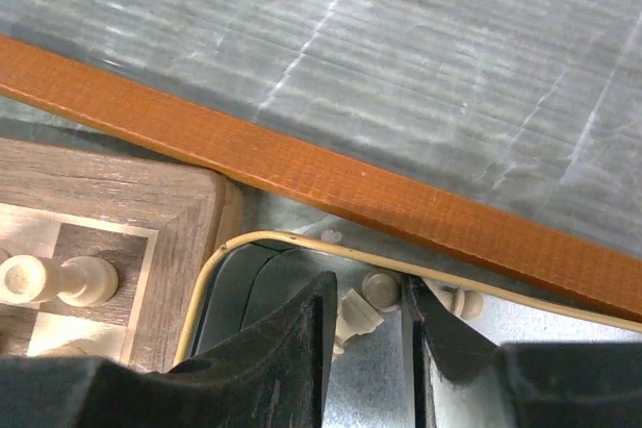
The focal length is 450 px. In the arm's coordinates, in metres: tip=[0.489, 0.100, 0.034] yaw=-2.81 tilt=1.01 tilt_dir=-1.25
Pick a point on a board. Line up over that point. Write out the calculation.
Board: pixel (63, 206)
Going straight down, the gripper lands at: (368, 284)
Offset right in the image ≈ -0.105 m
Offset up in the image ≈ 0.026 m
Image right, in the arm's axes = (cos(yaw), sin(yaw)) = (cos(-2.81), sin(-2.81)) = (-0.946, -0.326)
Image up, in the arm's axes = (-sin(yaw), cos(yaw)) = (0.326, -0.946)
Move = offset right × image right + offset up × image up = -0.105 × (-0.946, -0.326) + 0.026 × (0.326, -0.946) = (0.108, 0.010) m
Goal = tip + move = (0.489, 0.100) + (0.108, 0.010) = (0.597, 0.110) m
Distance to move = √(0.108² + 0.010²) = 0.108 m
Already lined up (within 0.02 m)? 0.108 ≥ 0.02, so no
